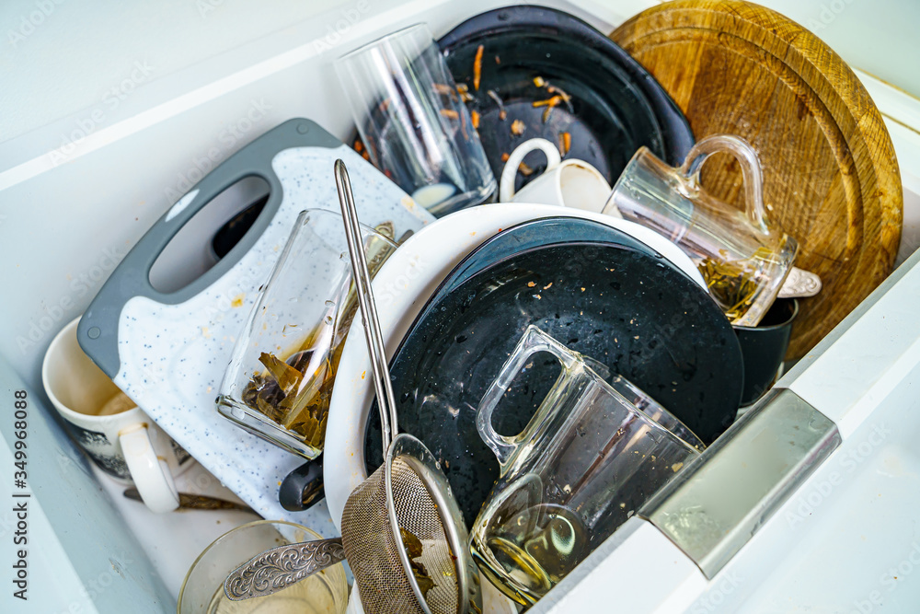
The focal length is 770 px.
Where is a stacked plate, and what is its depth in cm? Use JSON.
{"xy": [489, 314], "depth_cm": 38.9}
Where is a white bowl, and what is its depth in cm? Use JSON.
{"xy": [406, 305], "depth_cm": 39.5}
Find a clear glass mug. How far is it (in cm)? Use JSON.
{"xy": [568, 469], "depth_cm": 37.6}
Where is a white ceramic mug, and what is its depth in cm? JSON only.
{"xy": [111, 424], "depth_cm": 43.1}
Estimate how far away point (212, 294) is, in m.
0.457
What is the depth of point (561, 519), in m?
0.372
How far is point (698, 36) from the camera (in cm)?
51.7
